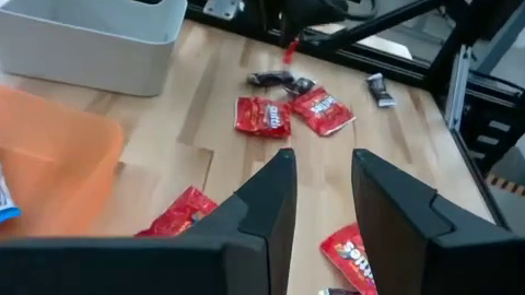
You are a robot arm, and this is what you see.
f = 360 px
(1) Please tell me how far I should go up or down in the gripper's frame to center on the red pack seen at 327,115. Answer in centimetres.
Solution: For the arm to point straight at the red pack seen at 327,115, its up/down shift in the end effector's frame is 13.4 centimetres down.
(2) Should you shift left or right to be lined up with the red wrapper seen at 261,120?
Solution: Should be left.
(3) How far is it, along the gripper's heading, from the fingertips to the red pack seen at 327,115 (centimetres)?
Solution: About 36.8 centimetres along the axis.
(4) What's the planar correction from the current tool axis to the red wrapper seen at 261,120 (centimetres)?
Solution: The gripper should go 5.0 centimetres left and 11.7 centimetres down.
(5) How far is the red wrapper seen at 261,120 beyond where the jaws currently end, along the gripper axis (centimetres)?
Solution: Around 30.9 centimetres to go.
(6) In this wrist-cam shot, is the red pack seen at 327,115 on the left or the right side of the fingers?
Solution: Confirmed: right.
